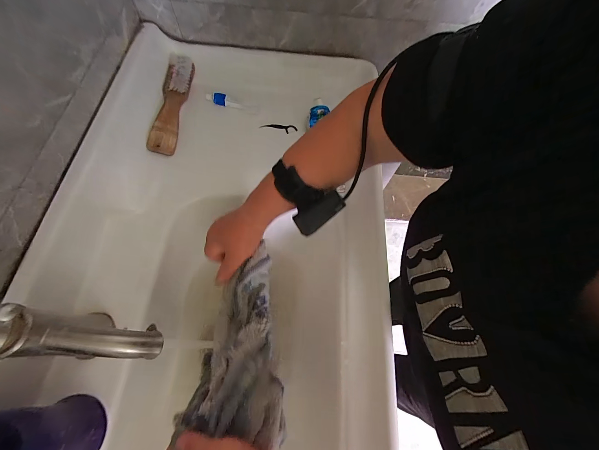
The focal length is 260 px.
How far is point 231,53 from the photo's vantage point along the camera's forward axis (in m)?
0.520

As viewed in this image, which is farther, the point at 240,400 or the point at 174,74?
the point at 174,74

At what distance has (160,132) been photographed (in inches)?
18.26

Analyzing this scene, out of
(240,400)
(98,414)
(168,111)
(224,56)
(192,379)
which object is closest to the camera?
(240,400)

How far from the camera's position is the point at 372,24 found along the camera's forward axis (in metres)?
0.487

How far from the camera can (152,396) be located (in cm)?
37.6

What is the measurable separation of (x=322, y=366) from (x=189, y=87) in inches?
22.30

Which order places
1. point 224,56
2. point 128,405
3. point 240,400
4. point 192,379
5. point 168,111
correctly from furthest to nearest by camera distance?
1. point 224,56
2. point 168,111
3. point 192,379
4. point 128,405
5. point 240,400

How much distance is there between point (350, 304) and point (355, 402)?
15.8 cm

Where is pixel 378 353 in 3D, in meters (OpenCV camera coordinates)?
(0.141, 0.230, 0.472)

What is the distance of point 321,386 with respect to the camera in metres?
0.439

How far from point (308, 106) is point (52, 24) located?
371 millimetres

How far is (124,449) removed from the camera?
33.5 centimetres

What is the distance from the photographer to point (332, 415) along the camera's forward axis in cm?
40.8

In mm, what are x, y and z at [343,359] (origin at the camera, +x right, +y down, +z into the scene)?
(77, 238, 467)

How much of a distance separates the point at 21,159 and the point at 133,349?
25.3 cm

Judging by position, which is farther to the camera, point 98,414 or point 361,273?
point 361,273

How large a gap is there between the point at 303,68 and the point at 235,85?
0.141m

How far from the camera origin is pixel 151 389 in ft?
1.243

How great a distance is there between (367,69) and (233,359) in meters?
0.567

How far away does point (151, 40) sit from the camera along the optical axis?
1.610ft

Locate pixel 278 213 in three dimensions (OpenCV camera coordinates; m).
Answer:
(-0.029, -0.016, 0.368)
